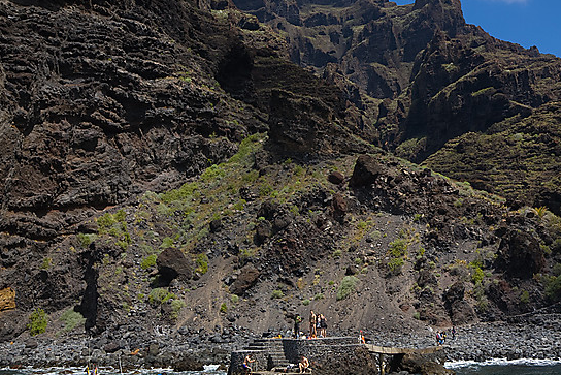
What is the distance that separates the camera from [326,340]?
30949mm

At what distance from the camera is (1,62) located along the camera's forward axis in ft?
216

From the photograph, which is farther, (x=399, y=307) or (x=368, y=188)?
(x=368, y=188)

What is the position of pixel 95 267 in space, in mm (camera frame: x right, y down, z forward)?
(-18483, 7969, 57230)

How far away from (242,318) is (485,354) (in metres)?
21.8

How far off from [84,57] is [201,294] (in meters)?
35.4

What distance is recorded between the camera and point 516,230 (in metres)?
54.0

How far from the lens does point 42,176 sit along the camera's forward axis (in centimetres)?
6449

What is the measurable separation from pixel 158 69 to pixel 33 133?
20.0 meters

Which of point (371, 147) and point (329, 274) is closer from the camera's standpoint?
point (329, 274)

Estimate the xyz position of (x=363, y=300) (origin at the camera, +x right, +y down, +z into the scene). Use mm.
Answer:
(7819, 10542, 52024)

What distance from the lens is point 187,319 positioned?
5344cm

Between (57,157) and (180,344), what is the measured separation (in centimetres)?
2898

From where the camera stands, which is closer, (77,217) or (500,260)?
(500,260)

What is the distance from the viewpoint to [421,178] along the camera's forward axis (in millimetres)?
65443

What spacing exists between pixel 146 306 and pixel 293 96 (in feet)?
108

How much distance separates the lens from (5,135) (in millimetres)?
61037

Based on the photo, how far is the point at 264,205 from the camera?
63538 mm

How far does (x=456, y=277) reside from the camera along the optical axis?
5403 centimetres

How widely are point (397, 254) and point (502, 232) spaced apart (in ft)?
36.5

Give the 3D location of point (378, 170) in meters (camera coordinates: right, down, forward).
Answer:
(11.45, -1.90, 64.12)

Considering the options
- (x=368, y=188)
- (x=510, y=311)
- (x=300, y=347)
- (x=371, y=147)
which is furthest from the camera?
(x=371, y=147)

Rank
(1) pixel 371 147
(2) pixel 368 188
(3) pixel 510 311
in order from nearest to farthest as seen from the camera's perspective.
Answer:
1. (3) pixel 510 311
2. (2) pixel 368 188
3. (1) pixel 371 147
